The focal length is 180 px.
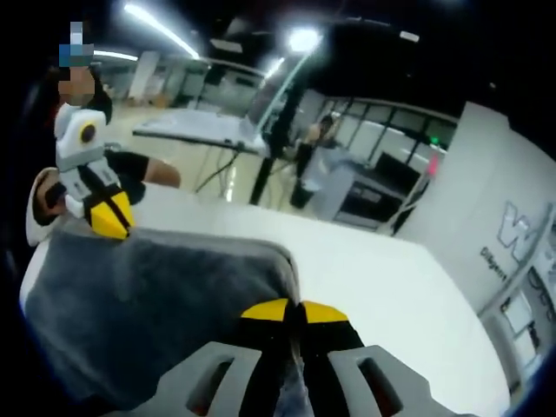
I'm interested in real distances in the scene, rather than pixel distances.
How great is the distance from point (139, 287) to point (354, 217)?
219.7 cm

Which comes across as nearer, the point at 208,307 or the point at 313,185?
the point at 208,307

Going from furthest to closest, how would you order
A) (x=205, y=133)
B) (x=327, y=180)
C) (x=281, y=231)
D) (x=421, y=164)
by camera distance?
(x=421, y=164)
(x=327, y=180)
(x=281, y=231)
(x=205, y=133)

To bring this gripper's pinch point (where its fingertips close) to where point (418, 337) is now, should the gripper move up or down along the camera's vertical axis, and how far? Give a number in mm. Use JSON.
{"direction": "down", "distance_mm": 174}

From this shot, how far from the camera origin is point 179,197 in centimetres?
30.3

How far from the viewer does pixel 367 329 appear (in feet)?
0.729

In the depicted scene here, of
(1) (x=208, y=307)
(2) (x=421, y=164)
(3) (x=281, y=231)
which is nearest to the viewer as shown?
(1) (x=208, y=307)

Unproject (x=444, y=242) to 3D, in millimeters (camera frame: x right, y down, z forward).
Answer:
(1931, 327, 1687)

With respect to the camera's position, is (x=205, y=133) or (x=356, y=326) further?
(x=205, y=133)

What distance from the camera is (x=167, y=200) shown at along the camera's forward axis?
282 mm

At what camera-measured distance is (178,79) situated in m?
2.724

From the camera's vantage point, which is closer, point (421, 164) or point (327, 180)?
point (327, 180)

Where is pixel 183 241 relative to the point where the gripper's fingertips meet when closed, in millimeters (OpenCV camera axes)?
(-97, -36, 3)

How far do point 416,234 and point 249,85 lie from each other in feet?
14.517

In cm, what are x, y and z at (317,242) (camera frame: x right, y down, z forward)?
(5.7, 5.3, 37.1)

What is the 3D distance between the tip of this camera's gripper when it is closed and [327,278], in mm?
178

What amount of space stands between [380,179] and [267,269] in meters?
2.325

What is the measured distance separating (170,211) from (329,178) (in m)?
1.919

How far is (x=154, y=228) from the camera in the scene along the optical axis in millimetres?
218

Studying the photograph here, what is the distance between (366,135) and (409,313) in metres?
4.269

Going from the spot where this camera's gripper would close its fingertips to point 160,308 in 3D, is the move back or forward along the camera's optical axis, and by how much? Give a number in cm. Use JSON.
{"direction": "back", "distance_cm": 2.2}

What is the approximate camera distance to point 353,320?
0.232 meters

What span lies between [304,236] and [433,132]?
137.22 inches

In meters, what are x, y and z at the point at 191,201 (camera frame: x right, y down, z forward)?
(-0.183, -0.027, 0.309)

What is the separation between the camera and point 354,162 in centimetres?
210.9

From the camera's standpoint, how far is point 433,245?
1828mm

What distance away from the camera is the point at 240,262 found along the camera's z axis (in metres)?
0.131
